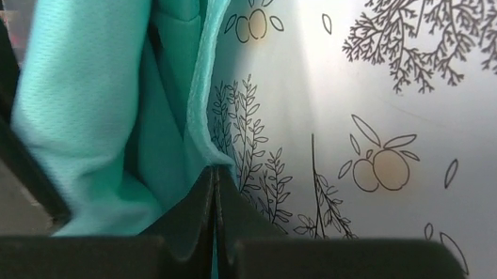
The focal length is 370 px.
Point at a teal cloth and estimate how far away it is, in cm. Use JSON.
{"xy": [110, 117], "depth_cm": 10.1}
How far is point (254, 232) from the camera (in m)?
0.083
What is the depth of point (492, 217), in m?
0.073
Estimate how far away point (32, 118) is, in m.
0.093
